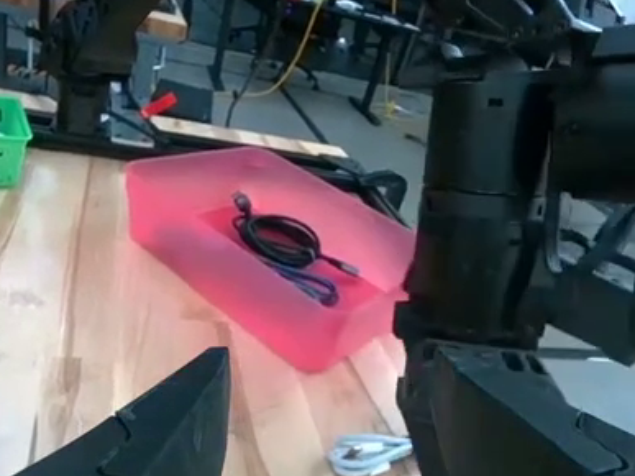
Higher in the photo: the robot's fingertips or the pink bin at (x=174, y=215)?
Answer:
The pink bin at (x=174, y=215)
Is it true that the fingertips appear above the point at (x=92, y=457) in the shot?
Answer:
Yes
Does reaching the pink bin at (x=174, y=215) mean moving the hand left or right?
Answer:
Left
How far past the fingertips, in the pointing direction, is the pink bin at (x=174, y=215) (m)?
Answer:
0.329 m
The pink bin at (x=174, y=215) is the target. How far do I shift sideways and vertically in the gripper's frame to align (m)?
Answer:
Left: 0.106 m and down: 0.047 m
